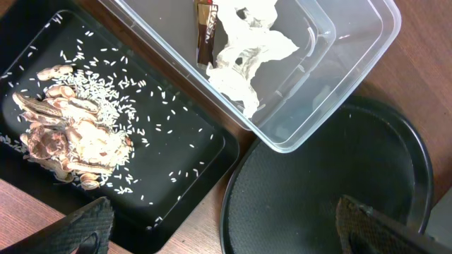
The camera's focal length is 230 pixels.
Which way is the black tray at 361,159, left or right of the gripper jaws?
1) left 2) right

2

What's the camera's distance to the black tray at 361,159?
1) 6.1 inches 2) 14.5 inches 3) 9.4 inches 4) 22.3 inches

2

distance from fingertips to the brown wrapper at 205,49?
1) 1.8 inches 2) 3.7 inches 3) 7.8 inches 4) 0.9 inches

3

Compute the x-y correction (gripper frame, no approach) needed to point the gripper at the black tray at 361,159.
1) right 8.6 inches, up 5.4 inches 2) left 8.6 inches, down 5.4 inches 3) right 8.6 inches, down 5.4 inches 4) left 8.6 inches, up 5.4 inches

3

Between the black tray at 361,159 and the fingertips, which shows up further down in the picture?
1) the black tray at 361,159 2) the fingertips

2

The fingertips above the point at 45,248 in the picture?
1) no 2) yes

2

